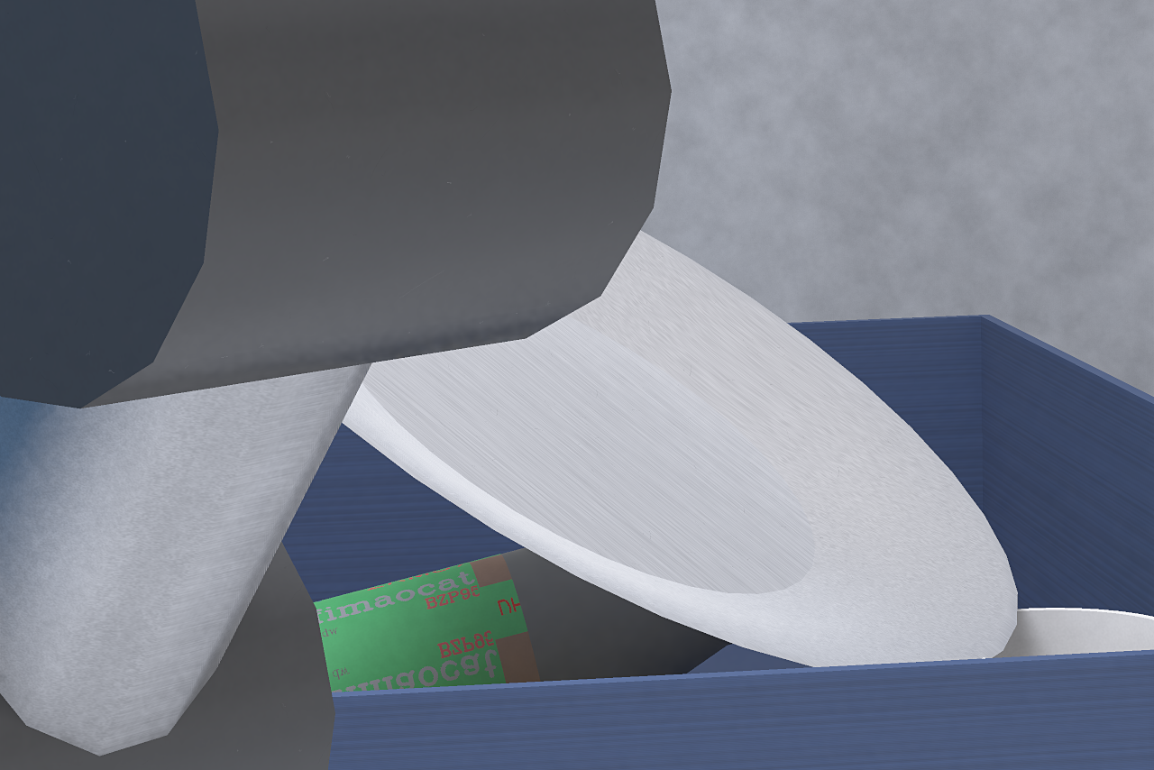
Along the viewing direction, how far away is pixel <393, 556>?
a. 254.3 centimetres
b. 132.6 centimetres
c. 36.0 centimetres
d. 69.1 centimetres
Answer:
b.
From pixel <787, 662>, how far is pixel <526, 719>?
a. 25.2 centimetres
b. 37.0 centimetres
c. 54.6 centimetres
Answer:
c.
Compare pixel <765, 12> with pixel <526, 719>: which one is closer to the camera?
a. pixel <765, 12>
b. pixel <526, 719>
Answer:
b.
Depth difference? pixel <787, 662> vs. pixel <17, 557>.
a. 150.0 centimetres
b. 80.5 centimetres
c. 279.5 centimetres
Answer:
b.
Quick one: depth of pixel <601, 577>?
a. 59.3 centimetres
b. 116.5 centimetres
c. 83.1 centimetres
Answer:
c.
